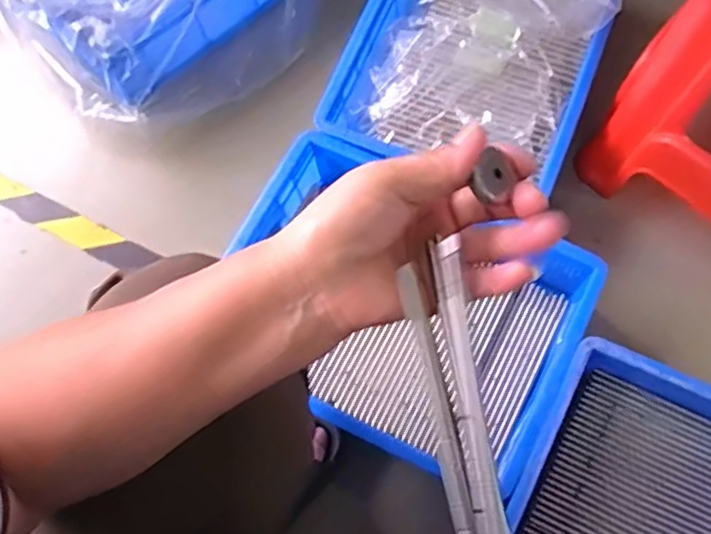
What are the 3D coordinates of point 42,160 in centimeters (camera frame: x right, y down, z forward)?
(-47.2, -15.7, 102.6)

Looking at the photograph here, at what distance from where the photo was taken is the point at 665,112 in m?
0.696

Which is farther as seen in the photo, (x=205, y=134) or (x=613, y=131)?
(x=205, y=134)

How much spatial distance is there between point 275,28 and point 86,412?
768 mm

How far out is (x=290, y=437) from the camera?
44.2 centimetres

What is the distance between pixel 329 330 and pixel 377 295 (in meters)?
0.030

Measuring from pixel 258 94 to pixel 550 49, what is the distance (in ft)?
1.335

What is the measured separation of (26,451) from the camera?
0.311 m

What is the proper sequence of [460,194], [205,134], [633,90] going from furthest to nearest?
[205,134] → [633,90] → [460,194]

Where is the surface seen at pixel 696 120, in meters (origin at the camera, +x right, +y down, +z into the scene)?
(0.459, -0.195, 0.836)

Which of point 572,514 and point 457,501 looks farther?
point 572,514

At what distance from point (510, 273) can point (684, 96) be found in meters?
0.491

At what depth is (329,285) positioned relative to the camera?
304 millimetres

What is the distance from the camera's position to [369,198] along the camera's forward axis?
0.298 meters

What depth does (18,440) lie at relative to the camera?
1.006ft

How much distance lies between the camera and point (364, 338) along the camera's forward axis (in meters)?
0.755

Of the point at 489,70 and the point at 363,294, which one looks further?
the point at 489,70

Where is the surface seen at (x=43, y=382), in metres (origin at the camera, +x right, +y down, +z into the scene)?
(-0.148, 0.056, 0.311)

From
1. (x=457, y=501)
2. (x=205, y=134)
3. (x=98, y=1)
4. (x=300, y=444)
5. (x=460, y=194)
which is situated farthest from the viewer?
(x=205, y=134)

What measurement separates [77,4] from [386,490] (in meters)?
0.693

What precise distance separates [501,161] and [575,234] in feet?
1.885

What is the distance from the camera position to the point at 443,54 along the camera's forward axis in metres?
0.807

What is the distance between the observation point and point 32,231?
2.930ft
